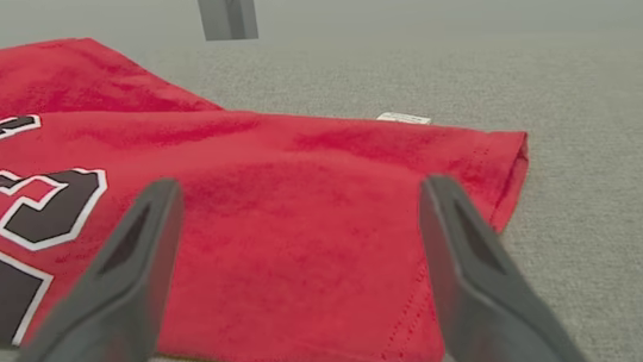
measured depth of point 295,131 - 26.6 cm
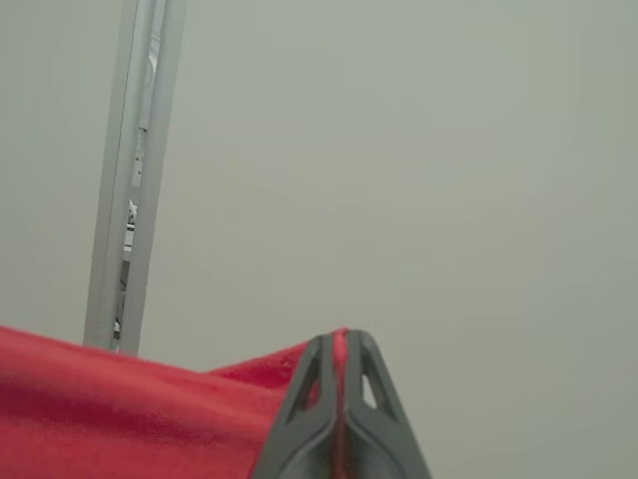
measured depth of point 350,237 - 66.6 cm
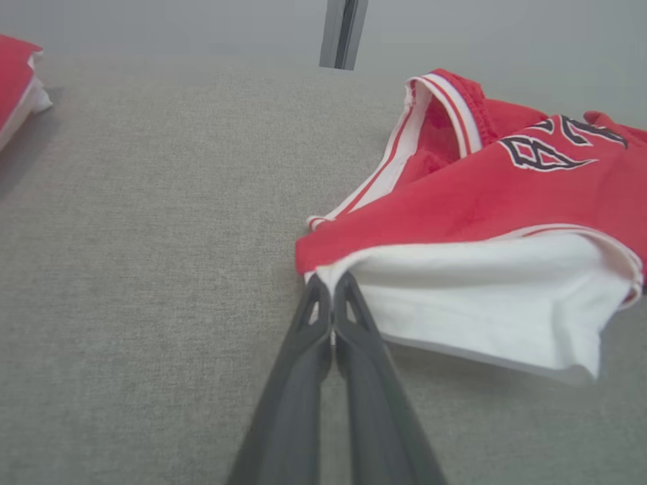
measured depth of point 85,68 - 28.6 cm
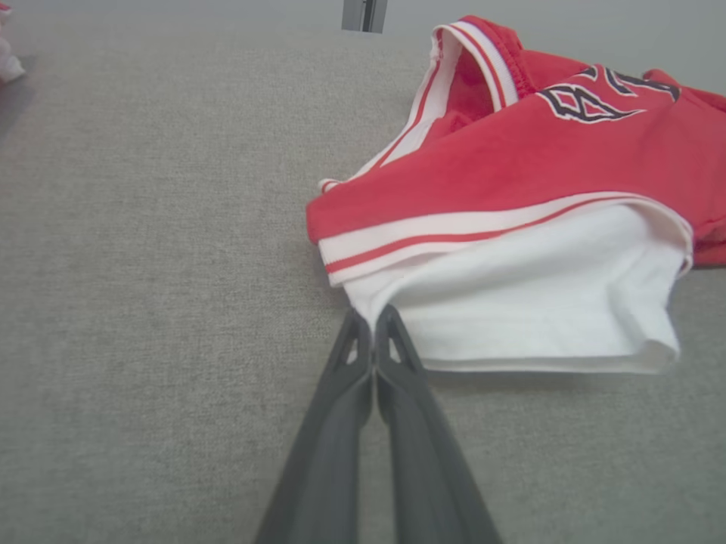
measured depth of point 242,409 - 12.7 cm
